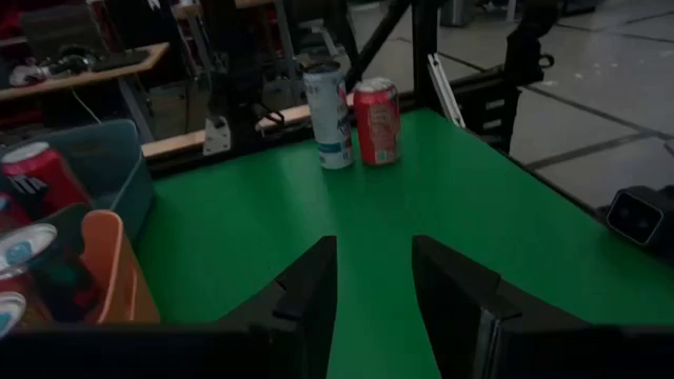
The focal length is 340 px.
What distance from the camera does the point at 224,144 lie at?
0.63 metres

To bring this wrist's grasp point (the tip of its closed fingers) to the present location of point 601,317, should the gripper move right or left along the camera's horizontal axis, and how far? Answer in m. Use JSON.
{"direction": "right", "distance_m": 0.211}

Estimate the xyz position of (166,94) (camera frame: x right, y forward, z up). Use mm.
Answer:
(-1874, 3683, 1070)

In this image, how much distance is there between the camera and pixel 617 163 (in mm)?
1797

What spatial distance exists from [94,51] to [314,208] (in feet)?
8.96

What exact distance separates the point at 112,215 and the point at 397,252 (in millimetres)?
281

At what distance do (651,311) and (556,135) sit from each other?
7.232 feet

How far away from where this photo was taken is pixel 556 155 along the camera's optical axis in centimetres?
194.4

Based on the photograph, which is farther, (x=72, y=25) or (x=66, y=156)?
(x=72, y=25)

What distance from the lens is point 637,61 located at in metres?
2.93

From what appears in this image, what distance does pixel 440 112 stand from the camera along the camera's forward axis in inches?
25.71

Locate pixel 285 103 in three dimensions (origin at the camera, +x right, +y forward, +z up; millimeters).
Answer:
(-470, 2999, 783)

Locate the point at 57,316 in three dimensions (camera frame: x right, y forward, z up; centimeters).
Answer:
(-21.9, 26.2, -9.6)

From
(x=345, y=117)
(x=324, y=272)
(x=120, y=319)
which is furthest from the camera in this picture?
(x=345, y=117)

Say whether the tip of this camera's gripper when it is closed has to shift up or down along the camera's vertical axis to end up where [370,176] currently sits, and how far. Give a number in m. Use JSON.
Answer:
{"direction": "up", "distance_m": 0.043}

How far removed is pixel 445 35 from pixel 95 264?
4492 mm

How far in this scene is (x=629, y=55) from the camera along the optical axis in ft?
10.09

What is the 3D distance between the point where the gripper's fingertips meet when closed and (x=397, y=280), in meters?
0.25

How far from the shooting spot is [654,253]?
0.32 metres

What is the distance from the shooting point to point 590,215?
381 millimetres

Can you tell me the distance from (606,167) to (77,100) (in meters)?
3.21

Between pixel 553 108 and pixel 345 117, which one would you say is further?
pixel 553 108

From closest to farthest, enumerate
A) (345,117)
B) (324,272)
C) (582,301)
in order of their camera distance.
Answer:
(324,272) → (582,301) → (345,117)

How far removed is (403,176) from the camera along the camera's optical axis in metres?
0.50

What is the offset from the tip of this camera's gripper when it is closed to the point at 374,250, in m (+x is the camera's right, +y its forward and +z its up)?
(0.029, 0.276, -0.046)

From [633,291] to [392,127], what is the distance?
324mm

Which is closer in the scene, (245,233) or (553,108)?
(245,233)
